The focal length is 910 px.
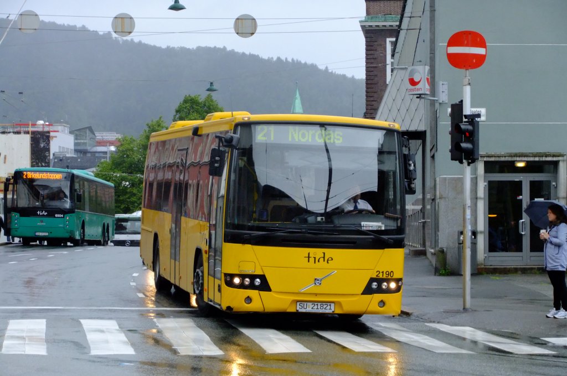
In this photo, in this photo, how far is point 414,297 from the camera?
17.5 metres

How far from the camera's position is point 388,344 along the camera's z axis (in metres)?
10.8

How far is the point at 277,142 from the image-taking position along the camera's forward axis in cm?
1204

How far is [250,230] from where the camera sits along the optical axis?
11781 millimetres

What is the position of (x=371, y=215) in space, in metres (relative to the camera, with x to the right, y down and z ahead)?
(1.18, 0.36, 12.12)

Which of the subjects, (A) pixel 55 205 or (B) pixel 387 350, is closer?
(B) pixel 387 350

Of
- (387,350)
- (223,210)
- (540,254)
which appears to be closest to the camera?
(387,350)

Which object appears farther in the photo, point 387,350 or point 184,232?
point 184,232

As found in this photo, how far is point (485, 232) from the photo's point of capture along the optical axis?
2288cm

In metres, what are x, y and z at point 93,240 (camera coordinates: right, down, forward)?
(-9.82, 2.70, 46.97)

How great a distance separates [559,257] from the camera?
45.8 feet

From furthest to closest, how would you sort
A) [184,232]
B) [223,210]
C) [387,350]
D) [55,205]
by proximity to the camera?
[55,205]
[184,232]
[223,210]
[387,350]

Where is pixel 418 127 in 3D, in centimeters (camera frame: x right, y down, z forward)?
(391, -175, 2633)

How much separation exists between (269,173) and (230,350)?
9.49ft

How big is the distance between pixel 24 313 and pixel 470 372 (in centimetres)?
739

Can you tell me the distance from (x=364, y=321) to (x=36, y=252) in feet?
77.3

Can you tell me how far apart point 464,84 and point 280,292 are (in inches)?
218

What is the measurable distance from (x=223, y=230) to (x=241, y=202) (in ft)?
1.46

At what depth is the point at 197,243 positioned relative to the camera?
45.1ft

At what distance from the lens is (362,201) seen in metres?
12.1

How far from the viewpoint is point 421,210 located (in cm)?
3131

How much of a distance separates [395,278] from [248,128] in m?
2.84

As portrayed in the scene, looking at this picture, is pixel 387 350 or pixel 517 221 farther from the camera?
pixel 517 221
